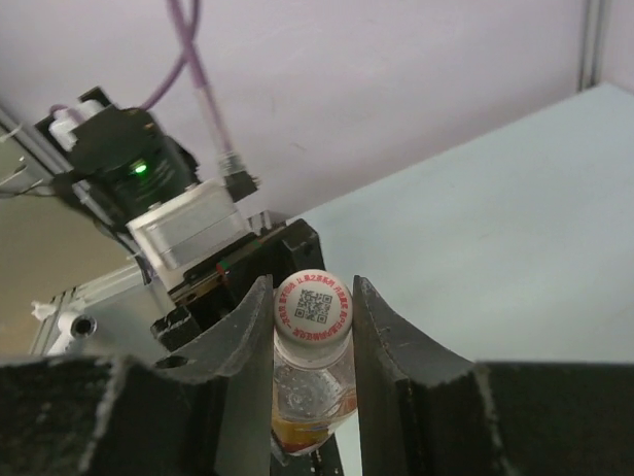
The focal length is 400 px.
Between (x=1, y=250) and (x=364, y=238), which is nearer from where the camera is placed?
(x=364, y=238)

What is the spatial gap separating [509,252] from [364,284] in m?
0.553

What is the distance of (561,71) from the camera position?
809 mm

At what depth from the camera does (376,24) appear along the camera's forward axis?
0.693m

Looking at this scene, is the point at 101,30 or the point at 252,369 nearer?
the point at 252,369

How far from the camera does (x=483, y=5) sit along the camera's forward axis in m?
0.703

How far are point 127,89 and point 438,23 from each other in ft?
1.825

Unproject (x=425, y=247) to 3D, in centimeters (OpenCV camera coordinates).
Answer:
(18.2, 1.6, 67.4)

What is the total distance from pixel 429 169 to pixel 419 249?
21.1 centimetres

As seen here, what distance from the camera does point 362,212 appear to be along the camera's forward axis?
79.0 cm

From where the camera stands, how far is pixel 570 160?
687mm

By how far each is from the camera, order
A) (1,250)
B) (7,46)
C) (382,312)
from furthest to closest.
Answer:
(1,250)
(7,46)
(382,312)

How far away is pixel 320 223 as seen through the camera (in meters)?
0.815

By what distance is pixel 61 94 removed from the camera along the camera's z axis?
2.190 ft

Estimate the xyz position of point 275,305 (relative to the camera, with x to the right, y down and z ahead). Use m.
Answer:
(-0.013, 0.021, 0.124)

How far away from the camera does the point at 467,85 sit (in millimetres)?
794

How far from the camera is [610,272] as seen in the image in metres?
0.530

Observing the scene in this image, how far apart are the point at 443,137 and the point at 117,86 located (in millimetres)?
636

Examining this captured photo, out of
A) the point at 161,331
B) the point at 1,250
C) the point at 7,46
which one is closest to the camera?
the point at 161,331

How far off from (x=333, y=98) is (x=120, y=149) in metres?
0.579

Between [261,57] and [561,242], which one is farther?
[261,57]

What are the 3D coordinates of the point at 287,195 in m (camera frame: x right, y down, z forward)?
(-0.064, -0.094, 0.886)

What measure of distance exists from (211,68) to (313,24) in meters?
0.190
